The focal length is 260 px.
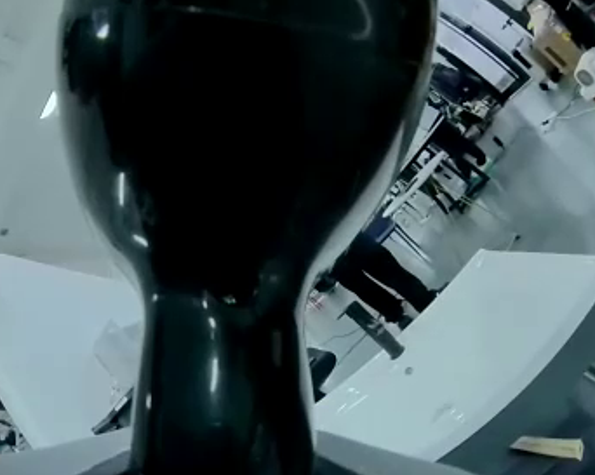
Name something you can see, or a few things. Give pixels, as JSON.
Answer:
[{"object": "handle", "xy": [221, 376]}]

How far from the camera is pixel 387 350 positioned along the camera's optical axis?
0.62 m

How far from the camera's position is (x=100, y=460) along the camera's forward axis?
41 mm

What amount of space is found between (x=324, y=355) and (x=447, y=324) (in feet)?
2.34

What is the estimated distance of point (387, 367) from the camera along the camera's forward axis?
612 millimetres

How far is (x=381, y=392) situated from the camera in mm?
560

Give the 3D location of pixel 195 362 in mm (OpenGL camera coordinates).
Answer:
(-24, -30, -56)

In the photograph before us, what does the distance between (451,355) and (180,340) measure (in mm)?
584

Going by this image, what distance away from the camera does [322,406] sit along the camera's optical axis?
66.5cm

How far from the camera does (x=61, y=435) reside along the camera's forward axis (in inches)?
30.00

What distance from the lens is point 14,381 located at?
0.77 m

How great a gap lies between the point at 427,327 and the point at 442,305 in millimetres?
70

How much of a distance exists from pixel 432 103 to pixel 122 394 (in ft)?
11.74

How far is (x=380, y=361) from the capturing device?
65.0cm

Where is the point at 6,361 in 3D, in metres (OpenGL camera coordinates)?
(-1.643, -0.659, -0.800)
